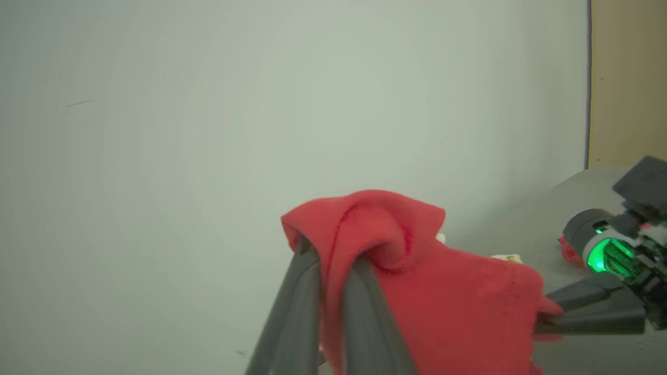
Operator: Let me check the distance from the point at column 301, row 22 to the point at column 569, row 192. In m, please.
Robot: About 0.974 meters.
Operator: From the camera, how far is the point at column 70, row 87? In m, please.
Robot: About 0.368 meters.
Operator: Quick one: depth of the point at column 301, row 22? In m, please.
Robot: About 0.523 meters.
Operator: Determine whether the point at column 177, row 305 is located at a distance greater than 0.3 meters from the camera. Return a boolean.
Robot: True
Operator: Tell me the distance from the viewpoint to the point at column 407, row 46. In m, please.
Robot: About 0.669 meters.
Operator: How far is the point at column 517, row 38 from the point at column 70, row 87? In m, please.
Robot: About 1.294 meters.
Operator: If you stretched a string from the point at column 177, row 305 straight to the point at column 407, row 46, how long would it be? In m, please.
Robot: About 0.851 meters.
